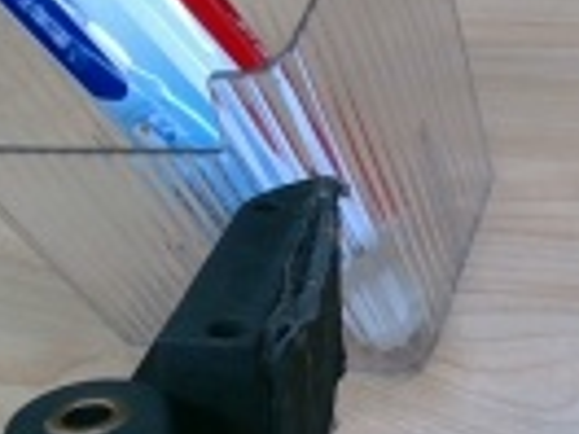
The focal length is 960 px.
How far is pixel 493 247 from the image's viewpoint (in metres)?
0.264

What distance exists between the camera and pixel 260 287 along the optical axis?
3.29 inches

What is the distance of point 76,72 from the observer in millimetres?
239

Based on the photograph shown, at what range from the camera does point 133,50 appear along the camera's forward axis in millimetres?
235

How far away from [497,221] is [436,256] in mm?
34

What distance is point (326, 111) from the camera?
0.191 metres

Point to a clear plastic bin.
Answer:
(379,94)

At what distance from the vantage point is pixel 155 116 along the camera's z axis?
23.5 centimetres

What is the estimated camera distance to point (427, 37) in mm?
228

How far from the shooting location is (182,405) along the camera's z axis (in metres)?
0.076

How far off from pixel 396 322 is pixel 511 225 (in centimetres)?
5.4

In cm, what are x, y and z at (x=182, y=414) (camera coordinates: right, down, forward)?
(-0.8, 1.5, 7.6)

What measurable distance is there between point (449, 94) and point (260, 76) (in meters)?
0.080

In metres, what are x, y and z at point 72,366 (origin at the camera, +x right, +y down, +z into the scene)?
(-0.062, 0.044, 0.297)
